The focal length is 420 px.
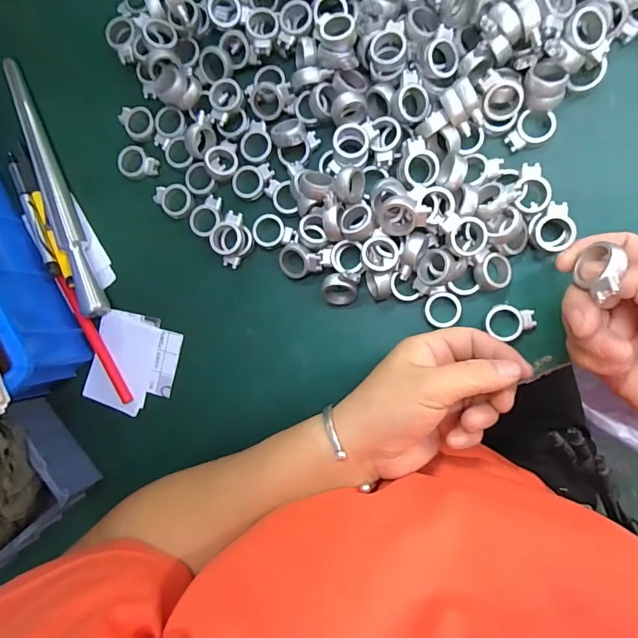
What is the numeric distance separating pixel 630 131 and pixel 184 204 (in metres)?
0.34

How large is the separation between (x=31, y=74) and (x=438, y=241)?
0.38 meters

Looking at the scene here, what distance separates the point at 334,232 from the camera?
0.30 meters

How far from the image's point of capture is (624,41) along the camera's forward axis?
0.963ft

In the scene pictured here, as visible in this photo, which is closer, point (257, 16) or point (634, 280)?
point (634, 280)

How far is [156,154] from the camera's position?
347 millimetres

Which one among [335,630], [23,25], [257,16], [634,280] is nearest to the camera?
[335,630]

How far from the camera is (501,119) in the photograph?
29.8 centimetres

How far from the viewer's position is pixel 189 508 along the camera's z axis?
27.1cm

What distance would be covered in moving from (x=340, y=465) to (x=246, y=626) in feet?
0.32

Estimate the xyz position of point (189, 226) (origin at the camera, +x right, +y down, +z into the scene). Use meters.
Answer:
(-0.106, -0.075, 0.344)

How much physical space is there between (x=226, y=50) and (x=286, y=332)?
22.9 centimetres

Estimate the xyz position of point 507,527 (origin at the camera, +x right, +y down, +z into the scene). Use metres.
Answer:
(0.099, 0.110, 0.223)

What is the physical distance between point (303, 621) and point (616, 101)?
0.37 m

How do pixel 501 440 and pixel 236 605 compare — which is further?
pixel 501 440

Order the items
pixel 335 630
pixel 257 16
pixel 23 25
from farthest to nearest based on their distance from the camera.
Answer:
1. pixel 23 25
2. pixel 257 16
3. pixel 335 630

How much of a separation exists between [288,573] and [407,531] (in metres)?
0.07

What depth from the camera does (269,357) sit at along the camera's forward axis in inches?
13.41

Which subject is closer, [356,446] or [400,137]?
[356,446]

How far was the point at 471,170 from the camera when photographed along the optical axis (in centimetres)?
30.9

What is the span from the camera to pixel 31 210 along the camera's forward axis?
14.08 inches

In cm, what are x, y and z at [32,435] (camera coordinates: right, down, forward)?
(-21.5, 8.7, 31.7)

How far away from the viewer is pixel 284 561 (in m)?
0.20
